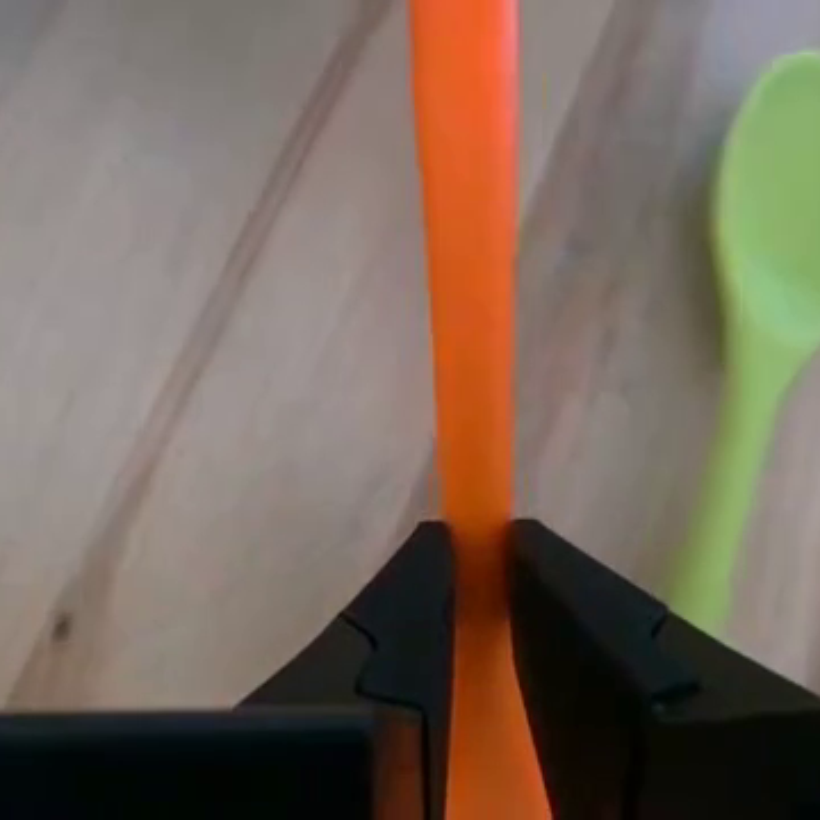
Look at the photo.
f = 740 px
Operator: How far must the end effector travel sideways and vertically to aim directly at the orange spatula @ (463, 297)?
Robot: It needs 0.1 inches left and 1.5 inches up.
Operator: i need the depth for the orange spatula @ (463, 297)
Robot: Around 3.8 inches.
